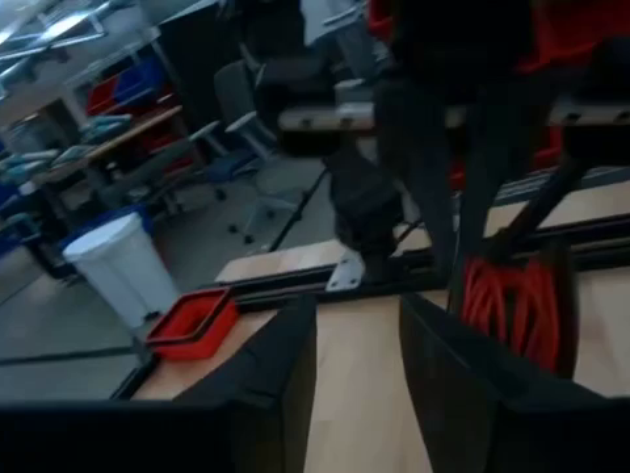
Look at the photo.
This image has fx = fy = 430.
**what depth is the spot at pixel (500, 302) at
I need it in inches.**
Approx. 5.4 in

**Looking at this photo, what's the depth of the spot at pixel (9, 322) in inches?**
Approx. 152.2 in

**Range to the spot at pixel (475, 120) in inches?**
Approx. 6.7 in

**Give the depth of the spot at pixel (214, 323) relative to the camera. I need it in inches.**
Approx. 24.9 in

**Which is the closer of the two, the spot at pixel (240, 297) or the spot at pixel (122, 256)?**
The spot at pixel (240, 297)

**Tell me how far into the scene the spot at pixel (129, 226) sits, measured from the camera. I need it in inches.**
Approx. 95.9 in

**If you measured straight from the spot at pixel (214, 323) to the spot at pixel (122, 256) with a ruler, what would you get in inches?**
Approx. 81.7 in

